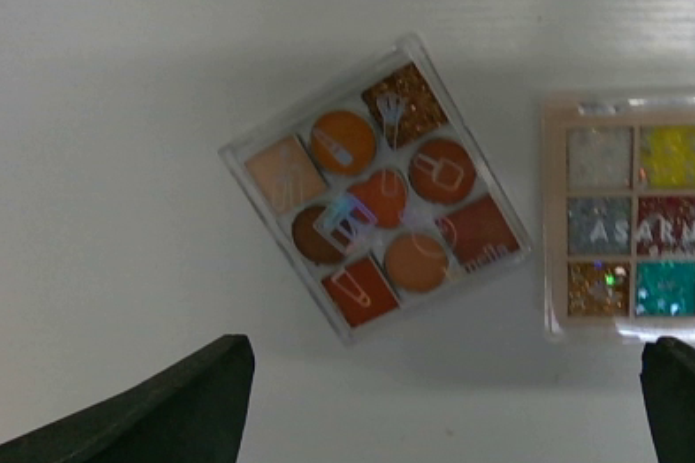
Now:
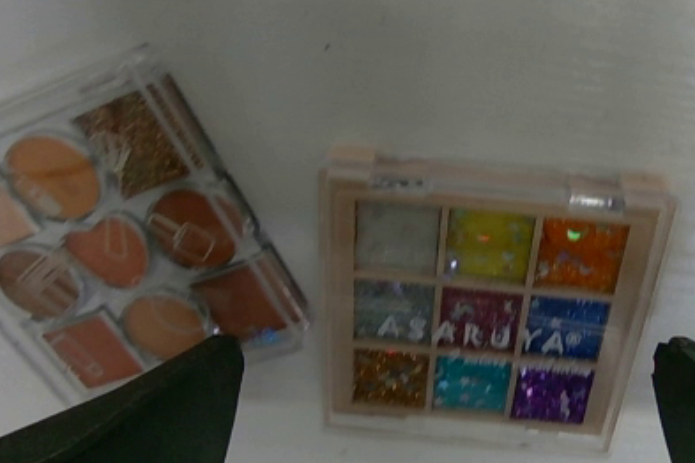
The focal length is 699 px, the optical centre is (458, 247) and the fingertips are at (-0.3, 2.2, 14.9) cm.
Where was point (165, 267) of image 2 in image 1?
[420, 206]
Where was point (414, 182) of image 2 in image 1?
[611, 107]
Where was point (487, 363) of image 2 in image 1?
[679, 264]
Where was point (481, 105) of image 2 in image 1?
[658, 42]
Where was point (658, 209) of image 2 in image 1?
out of view
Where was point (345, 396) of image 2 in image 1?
[562, 310]
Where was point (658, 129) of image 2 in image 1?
out of view
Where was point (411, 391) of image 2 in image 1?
[616, 301]
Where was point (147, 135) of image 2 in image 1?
[416, 94]
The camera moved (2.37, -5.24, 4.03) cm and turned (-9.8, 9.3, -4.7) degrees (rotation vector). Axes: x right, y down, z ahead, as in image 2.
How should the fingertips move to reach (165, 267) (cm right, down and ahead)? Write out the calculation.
Match in image 1: (420, 206)
Lens distortion: small
Without the rotation = (420, 206) rotated by (9.8, -9.3, 4.7) degrees = (310, 73)
Disparity in y = 73 − 267 = -194 px
Pixels from centre = 73 − 247 = -174 px
Depth = (focal length × move down − pixels from centre × move ahead) / disparity = (699 × (-5.24) − (-174) × 4.03) / (-194) = (-3662.76 − (-701.22)) / (-194) = -2961.54 / (-194) = 15.3 cm
Right of the camera = (x − centre x) × depth / focal length = (165 − 458) × 15.3 / 699 = -6.4 cm
Down from the camera = (y − centre y) × depth / focal length = (267 − 247) × 15.3 / 699 = 0.4 cm
Offset = (right, down, depth) − fingertips = (-6.4, 0.4, 15.3) − (-0.3, 2.2, 14.9) = (-6.1, -1.8, 0.4) cm
Would the fingertips close on that exact spot? no
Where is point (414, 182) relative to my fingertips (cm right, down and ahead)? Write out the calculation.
Match in image 1: (611, 107)
Lens distortion: small
Without the rotation = (611, 107) rotated by (9.8, -9.3, 4.7) degrees = (516, -9)
Disparity in y = -9 − 182 = -191 px
Pixels from centre = -9 − 247 = -256 px
Depth = (focal length × move down − pixels from centre × move ahead) / disparity = (699 × (-5.24) − (-256) × 4.03) / (-191) = (-3662.76 − (-1031.68)) / (-191) = -2631.08 / (-191) = 13.8 cm
Right of the camera = (x − centre x) × depth / focal length = (414 − 458) × 13.8 / 699 = -0.9 cm
Down from the camera = (y − centre y) × depth / focal length = (182 − 247) × 13.8 / 699 = -1.3 cm
Offset = (right, down, depth) − fingertips = (-0.9, -1.3, 13.8) − (-0.3, 2.2, 14.9) = (-0.6, -3.5, -1.1) cm
Would the fingertips close on that exact spot? no
